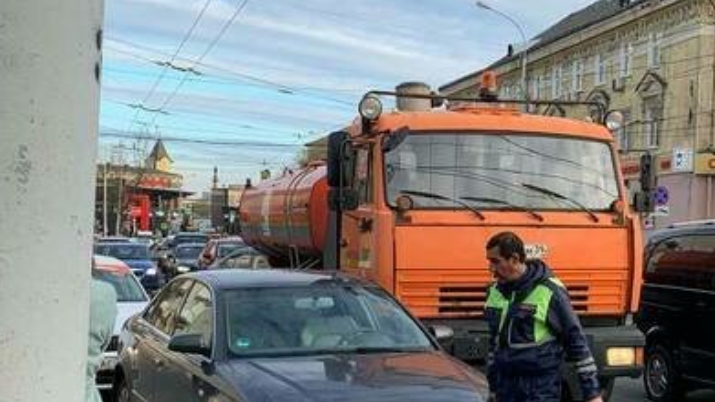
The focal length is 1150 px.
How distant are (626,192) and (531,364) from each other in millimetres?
4606

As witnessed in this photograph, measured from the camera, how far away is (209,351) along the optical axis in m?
7.38

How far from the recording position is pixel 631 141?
50620mm

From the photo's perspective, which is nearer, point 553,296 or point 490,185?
point 553,296

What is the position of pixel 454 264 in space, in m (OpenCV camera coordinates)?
(0.80, 0.52, 9.36)

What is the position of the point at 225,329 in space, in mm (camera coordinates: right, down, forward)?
(-823, 818, 7534)

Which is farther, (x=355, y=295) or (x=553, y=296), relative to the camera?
(x=355, y=295)

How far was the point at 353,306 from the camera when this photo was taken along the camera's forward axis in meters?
8.03

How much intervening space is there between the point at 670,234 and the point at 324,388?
6.28m

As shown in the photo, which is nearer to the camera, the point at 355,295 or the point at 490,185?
the point at 355,295

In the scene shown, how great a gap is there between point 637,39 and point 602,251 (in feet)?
141

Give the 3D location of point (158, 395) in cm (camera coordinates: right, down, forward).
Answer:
(-135, 133, 819)

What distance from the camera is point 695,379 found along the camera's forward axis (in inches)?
423

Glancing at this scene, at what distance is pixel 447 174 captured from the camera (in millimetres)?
9812

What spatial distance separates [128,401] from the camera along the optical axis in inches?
365

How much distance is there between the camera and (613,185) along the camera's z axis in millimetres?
10157

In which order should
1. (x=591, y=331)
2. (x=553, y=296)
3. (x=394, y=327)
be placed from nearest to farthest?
(x=553, y=296) < (x=394, y=327) < (x=591, y=331)

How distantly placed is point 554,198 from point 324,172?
376 centimetres

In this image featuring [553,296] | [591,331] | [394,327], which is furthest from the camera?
[591,331]

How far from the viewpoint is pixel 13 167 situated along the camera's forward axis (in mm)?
2374

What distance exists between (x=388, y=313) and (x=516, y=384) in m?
2.14

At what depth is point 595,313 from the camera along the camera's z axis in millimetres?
9725

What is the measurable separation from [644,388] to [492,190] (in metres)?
3.59
